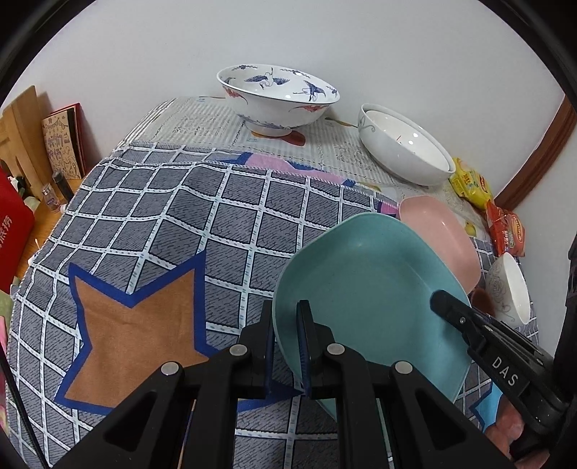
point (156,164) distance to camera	21.6 cm
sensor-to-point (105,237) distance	15.2 cm
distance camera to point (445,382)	10.7 cm
